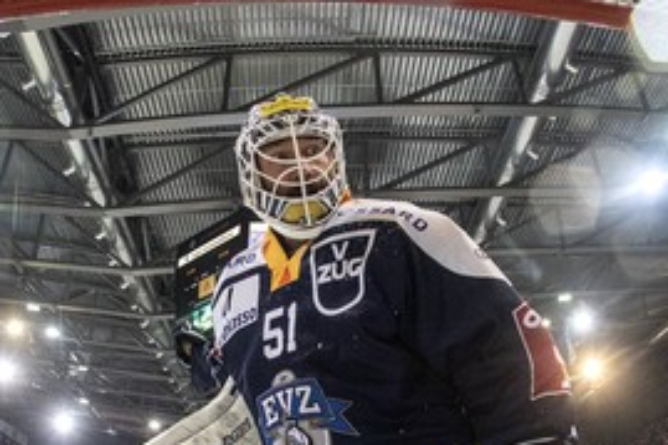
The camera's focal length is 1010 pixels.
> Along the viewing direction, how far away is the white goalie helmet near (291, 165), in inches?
71
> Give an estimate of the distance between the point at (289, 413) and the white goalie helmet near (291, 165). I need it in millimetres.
444
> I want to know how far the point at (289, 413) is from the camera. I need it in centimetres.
178
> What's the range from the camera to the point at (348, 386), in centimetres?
172
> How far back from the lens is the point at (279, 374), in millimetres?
1803
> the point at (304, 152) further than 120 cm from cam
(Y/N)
Y.
